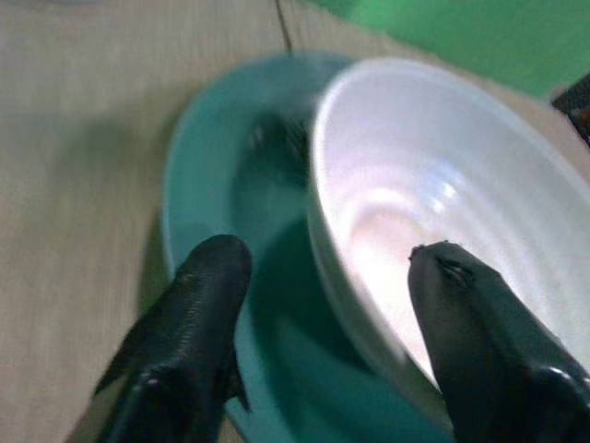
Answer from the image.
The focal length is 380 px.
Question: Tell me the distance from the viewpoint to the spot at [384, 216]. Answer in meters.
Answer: 0.180m

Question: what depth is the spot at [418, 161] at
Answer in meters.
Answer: 0.184m

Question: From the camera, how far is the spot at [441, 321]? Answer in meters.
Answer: 0.083m

